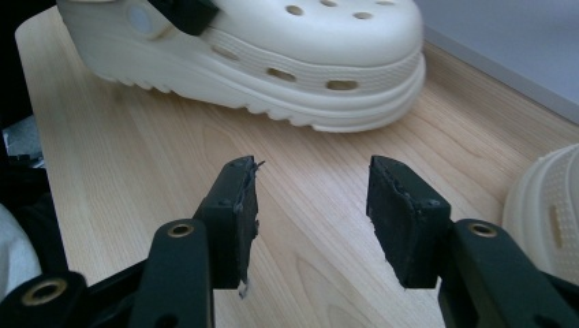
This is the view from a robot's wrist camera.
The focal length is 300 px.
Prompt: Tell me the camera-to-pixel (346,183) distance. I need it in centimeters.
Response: Close to 19.1 cm.

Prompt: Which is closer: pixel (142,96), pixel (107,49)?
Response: Pixel (107,49) is closest.

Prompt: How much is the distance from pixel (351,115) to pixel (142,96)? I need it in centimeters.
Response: It's about 19.3 cm.

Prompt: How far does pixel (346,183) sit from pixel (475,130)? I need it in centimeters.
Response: It comes to 9.3 cm.

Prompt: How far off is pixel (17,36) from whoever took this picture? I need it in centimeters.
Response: Its depth is about 35.8 cm.

